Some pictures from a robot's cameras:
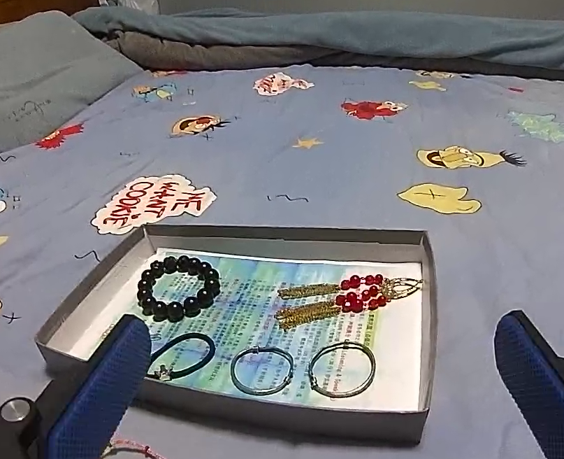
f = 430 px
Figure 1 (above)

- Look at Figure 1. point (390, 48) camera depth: 44 inches
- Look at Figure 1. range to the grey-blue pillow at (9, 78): 34 inches
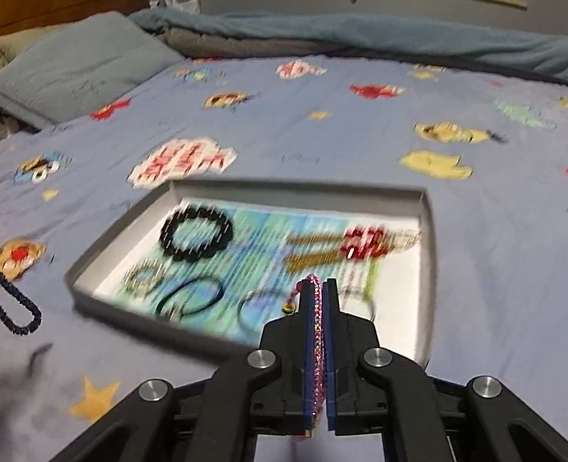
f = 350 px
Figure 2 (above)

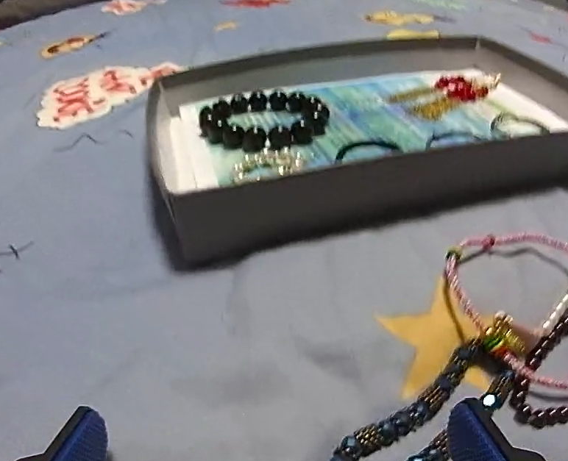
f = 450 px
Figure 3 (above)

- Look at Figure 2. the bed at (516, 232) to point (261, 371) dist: 13 inches
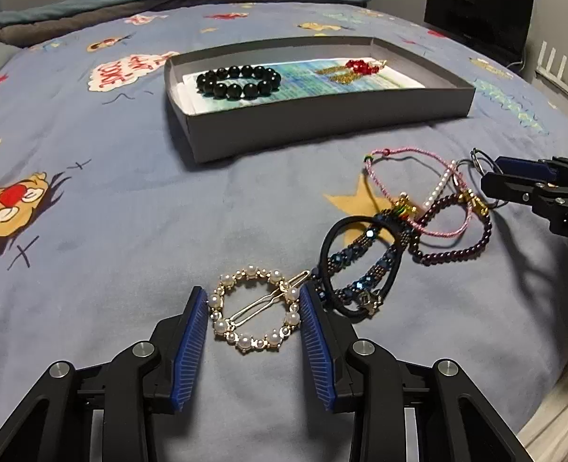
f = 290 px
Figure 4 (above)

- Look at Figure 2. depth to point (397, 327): 9 inches
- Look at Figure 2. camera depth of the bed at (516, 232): 11 inches
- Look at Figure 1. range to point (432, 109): 31 inches
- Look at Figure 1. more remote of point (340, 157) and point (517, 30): Point (517, 30)
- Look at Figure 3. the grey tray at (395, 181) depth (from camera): 8 inches
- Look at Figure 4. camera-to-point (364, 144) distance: 8 inches
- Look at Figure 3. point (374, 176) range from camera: 8 inches
